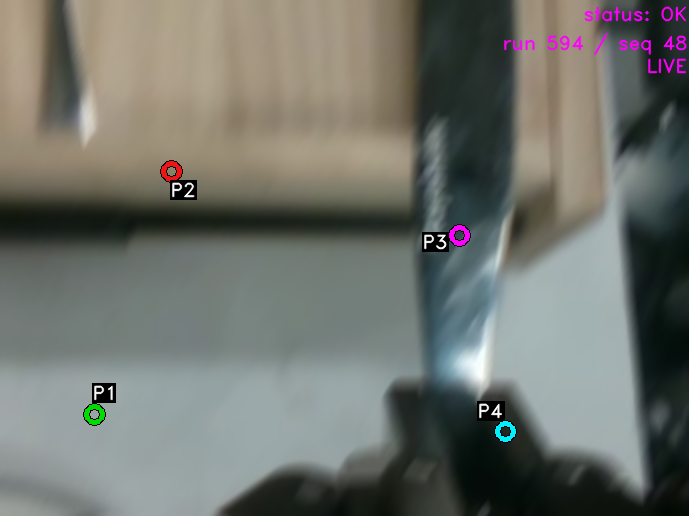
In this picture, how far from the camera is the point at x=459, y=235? ~6.9 inches.
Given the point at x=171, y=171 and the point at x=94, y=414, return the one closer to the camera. The point at x=171, y=171.
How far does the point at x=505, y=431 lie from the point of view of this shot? ~6.2 inches.
